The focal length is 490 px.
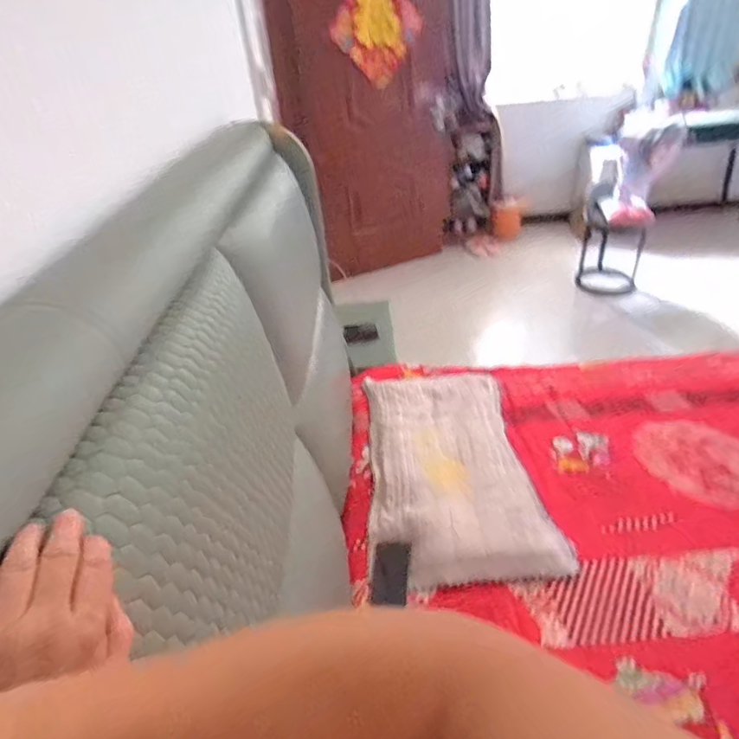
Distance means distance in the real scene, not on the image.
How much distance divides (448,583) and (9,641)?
886mm

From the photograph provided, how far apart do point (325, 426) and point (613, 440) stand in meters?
0.738

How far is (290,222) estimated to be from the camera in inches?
45.49

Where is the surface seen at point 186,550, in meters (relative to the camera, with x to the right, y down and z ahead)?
(-0.155, 0.154, 0.417)

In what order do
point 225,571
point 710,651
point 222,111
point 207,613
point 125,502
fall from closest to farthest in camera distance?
point 125,502, point 207,613, point 225,571, point 710,651, point 222,111

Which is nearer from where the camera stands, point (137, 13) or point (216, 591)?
point (216, 591)

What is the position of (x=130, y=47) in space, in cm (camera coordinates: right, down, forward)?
(-71.7, -96.6, 147.6)

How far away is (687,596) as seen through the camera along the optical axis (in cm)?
93.9

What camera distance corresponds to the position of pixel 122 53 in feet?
4.843

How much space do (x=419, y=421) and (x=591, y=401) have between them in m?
0.585

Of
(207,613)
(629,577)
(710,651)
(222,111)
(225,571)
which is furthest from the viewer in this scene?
(222,111)

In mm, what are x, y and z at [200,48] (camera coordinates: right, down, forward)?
(-529, -1006, 1540)

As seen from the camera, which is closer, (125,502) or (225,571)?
(125,502)

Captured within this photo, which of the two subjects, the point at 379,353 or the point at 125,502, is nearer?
the point at 125,502

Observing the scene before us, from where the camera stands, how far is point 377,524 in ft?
3.595

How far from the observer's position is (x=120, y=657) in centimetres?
29.0

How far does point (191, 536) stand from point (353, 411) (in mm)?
1029

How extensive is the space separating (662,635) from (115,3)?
206.2 centimetres

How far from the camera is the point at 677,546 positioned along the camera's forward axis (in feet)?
3.431

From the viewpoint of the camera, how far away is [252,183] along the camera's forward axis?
95.8 cm

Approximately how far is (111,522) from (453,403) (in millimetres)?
1148

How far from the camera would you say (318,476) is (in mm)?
964

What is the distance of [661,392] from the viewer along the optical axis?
58.43 inches
